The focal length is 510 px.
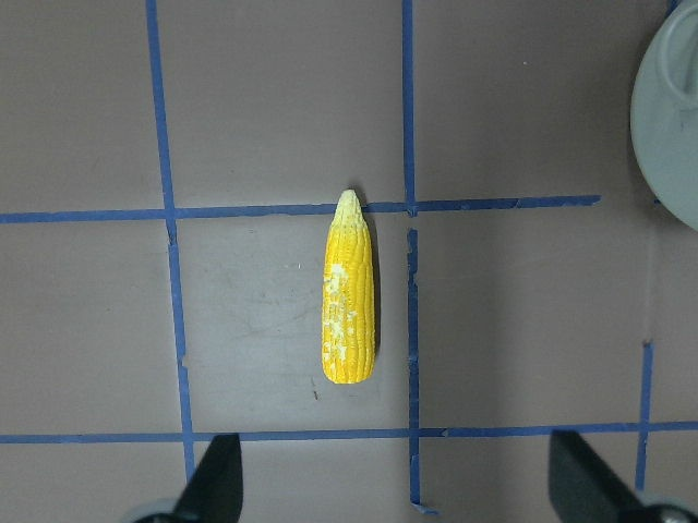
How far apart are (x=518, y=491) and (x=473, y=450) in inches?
2.82

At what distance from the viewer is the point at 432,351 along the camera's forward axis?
0.528m

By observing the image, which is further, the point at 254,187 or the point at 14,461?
the point at 14,461

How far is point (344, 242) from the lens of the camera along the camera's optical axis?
0.467 m

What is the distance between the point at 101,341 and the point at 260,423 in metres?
0.186

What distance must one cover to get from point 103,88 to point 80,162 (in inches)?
2.94

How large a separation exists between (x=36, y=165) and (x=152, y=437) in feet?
0.996

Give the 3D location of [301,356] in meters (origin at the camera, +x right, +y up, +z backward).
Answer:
(-0.059, -0.101, -0.531)

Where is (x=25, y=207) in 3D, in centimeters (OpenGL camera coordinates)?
(-32.9, 5.2, -50.3)

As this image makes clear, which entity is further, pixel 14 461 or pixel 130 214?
pixel 14 461

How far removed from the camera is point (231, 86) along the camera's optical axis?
47.7 centimetres

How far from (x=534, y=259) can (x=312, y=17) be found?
312 mm

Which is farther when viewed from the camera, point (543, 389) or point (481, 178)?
point (543, 389)

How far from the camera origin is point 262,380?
0.537 meters

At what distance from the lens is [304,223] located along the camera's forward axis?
0.504 metres

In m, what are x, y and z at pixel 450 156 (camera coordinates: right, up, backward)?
(0.089, 0.099, -0.488)

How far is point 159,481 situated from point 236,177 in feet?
1.137

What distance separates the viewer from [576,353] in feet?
1.726

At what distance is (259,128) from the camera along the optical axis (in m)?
0.485

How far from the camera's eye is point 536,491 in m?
0.556

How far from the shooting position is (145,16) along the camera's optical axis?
1.525ft
